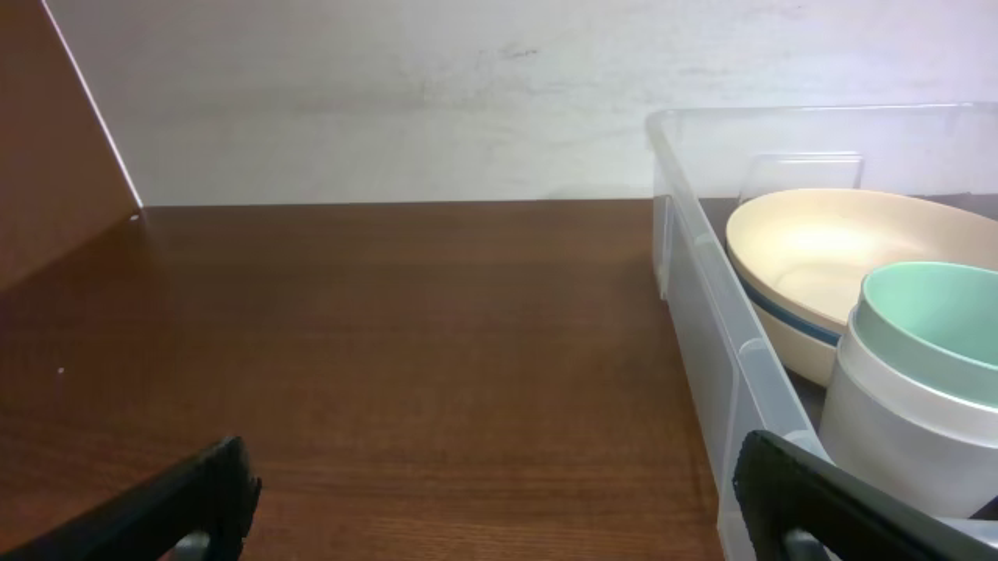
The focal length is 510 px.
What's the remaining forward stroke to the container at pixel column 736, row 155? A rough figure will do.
37 cm

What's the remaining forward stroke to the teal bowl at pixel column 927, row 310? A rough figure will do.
13 cm

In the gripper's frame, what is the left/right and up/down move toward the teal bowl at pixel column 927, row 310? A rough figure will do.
right by 20 cm, then down by 4 cm

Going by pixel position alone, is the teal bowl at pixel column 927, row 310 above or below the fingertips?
above

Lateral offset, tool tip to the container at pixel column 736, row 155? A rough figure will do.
right by 21 cm

